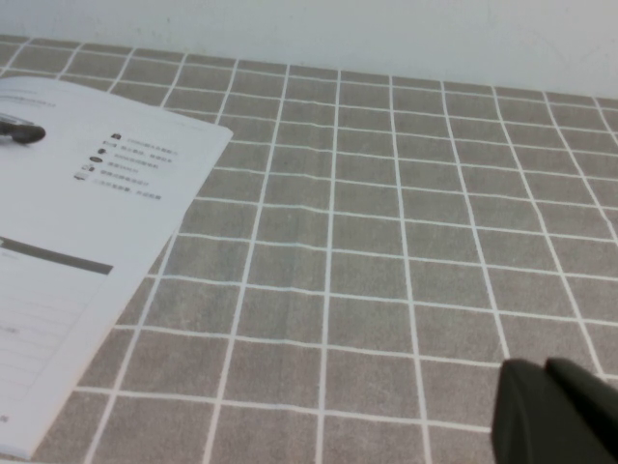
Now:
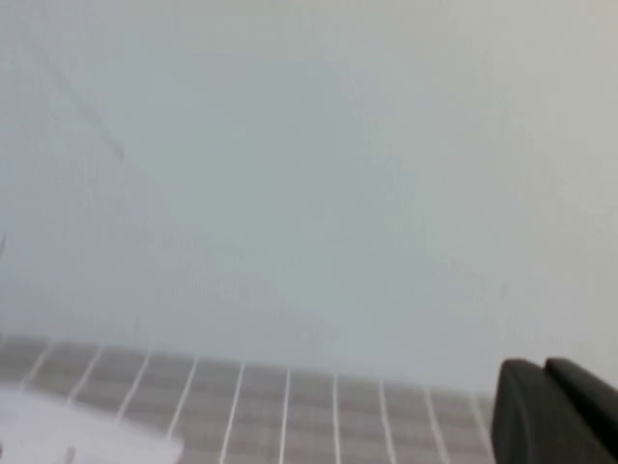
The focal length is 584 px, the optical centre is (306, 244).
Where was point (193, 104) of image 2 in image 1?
out of view
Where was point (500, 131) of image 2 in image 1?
out of view
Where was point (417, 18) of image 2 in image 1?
out of view
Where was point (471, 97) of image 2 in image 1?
out of view
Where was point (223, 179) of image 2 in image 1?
out of view
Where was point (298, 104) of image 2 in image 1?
out of view
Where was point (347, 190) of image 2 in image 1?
out of view
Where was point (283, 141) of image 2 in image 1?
out of view
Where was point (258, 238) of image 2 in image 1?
out of view
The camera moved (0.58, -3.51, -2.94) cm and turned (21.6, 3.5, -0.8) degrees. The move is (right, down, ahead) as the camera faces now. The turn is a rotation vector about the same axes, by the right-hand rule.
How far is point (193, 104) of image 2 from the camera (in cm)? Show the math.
Match in image 1: out of view, so can't triangulate
Estimated depth ≈ 45.6 cm
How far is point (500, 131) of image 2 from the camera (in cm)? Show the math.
Match in image 1: out of view, so can't triangulate
Estimated depth ≈ 45.2 cm
